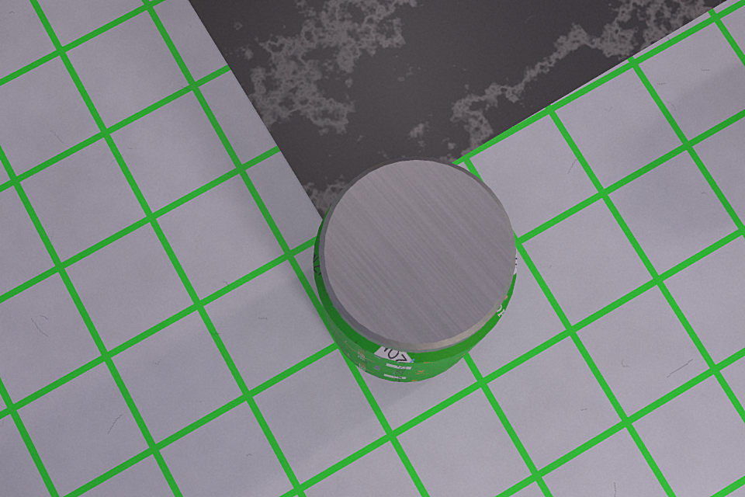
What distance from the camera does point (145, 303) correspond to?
48.8 centimetres

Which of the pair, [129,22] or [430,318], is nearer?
[430,318]

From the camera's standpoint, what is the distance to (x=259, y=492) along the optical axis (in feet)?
1.54

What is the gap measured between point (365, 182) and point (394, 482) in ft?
0.58

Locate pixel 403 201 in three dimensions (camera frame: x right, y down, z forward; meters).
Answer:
(0.011, -0.017, 0.355)

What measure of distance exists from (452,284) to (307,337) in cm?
15.1

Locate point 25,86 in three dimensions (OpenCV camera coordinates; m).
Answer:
(-0.177, -0.082, 0.509)

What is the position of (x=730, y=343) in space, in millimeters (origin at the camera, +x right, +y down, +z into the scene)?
(174, 46, 485)

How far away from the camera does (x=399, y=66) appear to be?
511 millimetres

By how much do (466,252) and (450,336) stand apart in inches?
1.19

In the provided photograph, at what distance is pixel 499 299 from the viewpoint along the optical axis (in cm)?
34.9

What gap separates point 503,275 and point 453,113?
0.17 meters

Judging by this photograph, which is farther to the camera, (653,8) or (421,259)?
(653,8)

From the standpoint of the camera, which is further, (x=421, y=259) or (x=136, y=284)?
(x=136, y=284)

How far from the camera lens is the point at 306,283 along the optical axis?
1.607 ft

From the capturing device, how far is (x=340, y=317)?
0.36m

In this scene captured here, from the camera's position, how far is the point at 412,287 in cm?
34.9

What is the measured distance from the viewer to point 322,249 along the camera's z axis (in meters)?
0.35

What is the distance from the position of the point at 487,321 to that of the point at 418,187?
0.06m

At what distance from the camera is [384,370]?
419 millimetres

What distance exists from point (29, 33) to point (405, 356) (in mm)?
284
